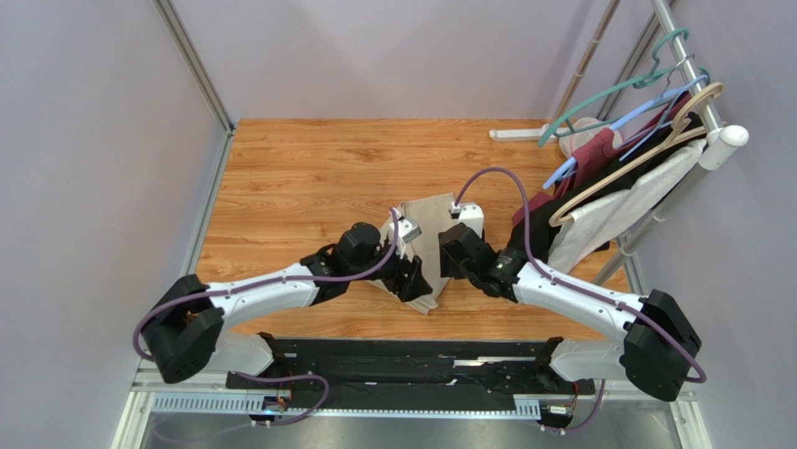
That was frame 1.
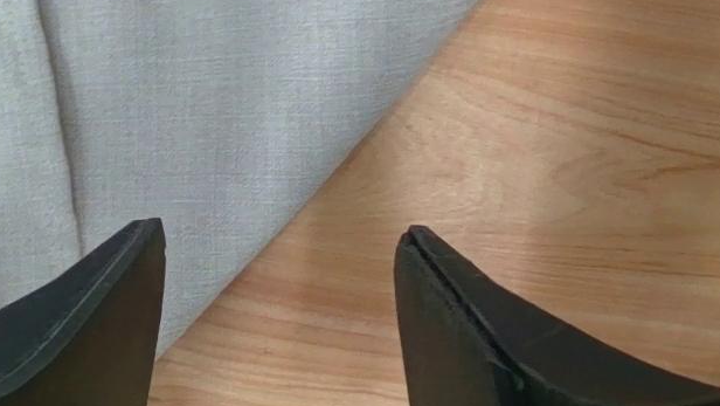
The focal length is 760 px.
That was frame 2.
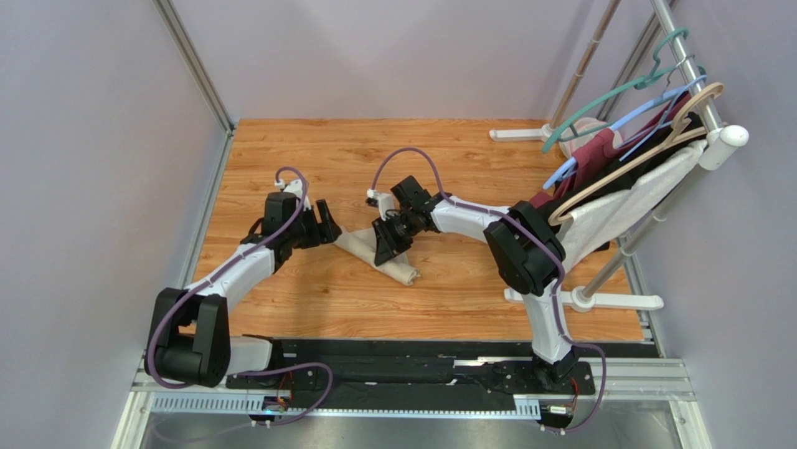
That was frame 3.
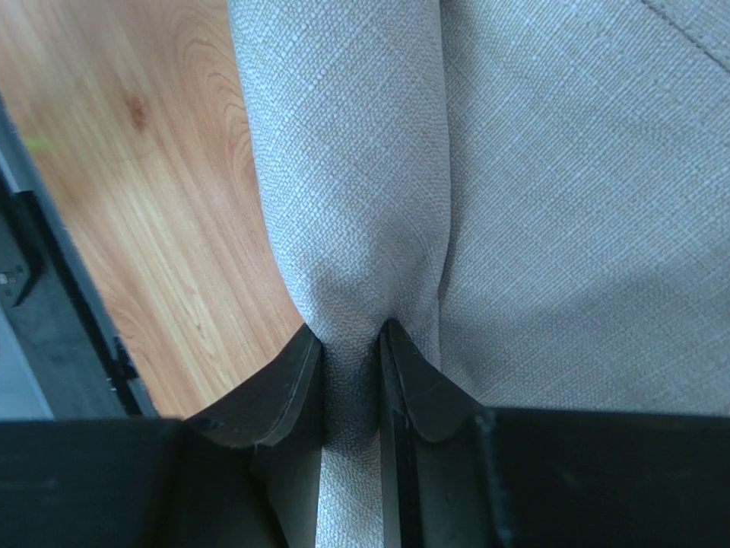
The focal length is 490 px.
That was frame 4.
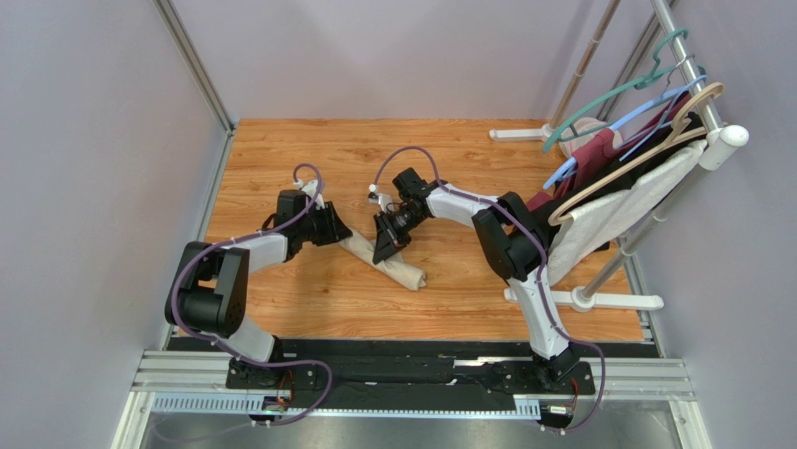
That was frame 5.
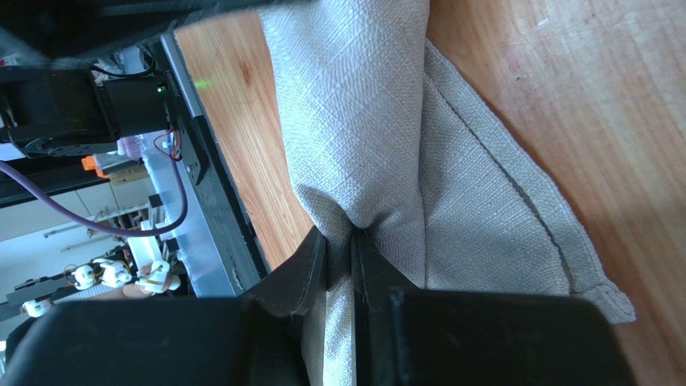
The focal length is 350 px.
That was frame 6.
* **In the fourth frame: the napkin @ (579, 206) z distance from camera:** 11.8 centimetres
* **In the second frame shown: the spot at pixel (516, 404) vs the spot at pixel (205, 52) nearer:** The spot at pixel (516, 404)
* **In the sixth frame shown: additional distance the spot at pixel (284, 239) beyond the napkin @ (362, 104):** 16.0 centimetres
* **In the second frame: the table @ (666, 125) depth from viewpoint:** 23.3 centimetres
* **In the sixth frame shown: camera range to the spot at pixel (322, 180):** 11.9 centimetres
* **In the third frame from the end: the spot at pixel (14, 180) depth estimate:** 31.4 centimetres
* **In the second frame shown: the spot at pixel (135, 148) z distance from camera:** 23.0 centimetres
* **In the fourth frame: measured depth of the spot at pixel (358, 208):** 11.6 centimetres
